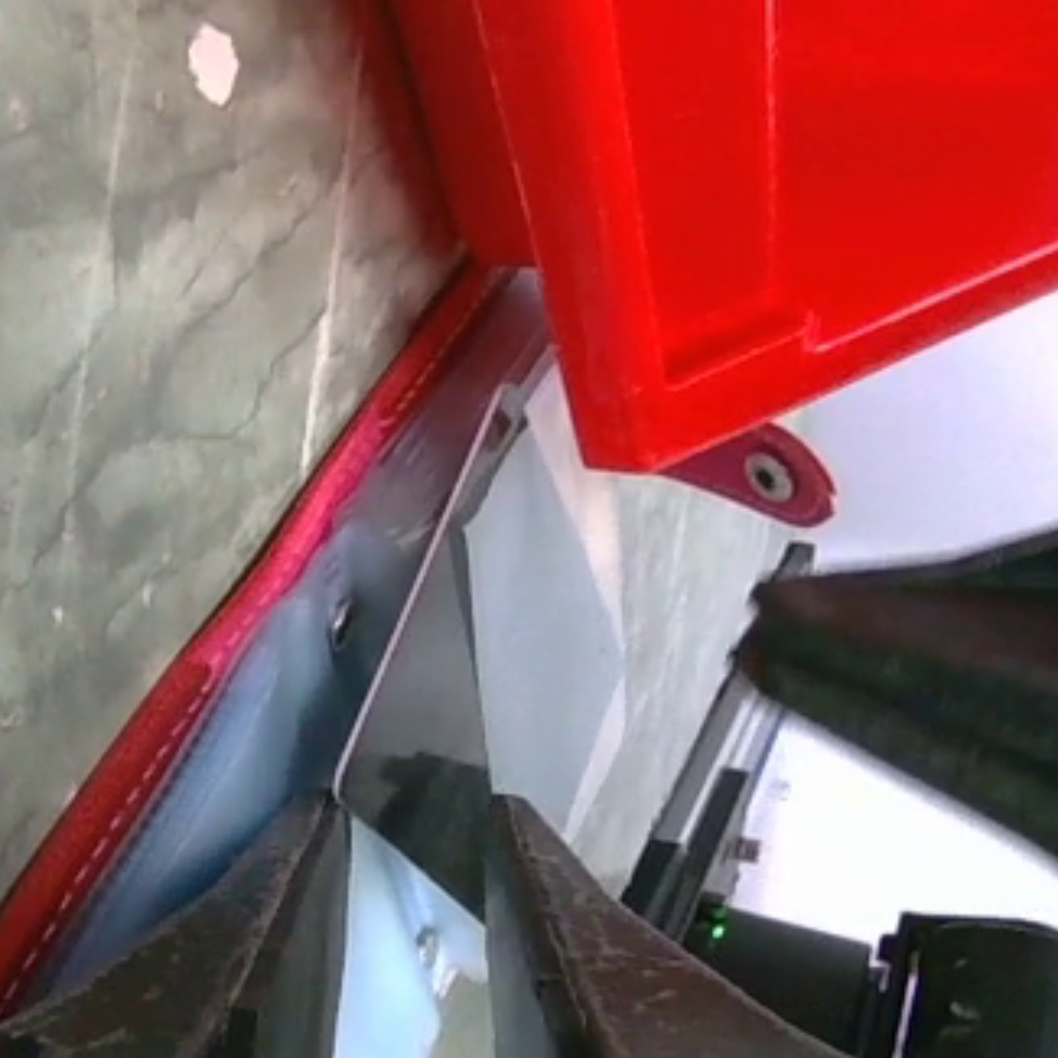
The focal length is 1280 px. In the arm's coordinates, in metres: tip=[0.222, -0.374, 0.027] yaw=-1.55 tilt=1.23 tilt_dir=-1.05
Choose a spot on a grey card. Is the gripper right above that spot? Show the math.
Grey card: at (428, 698)
Spot straight below the gripper: (366, 802)
Offset right in the picture ~ 0.013 m
Offset up in the picture ~ 0.008 m
Picture right, in the arm's axes = (cos(yaw), sin(yaw)) = (cos(-1.55), sin(-1.55)) = (0.021, -1.000)
Picture up, in the arm's axes = (-sin(yaw), cos(yaw)) = (1.000, 0.021)
Move = offset right * picture right + offset up * picture up = 0.013 * (0.021, -1.000) + 0.008 * (1.000, 0.021) = (0.008, -0.013) m
Target = tip + move = (0.222, -0.374) + (0.008, -0.013) = (0.230, -0.387) m
Distance to move = sqrt(0.008**2 + (-0.013)**2) = 0.015 m
Lined up (within 0.02 m)? 0.015 < 0.02, so yes
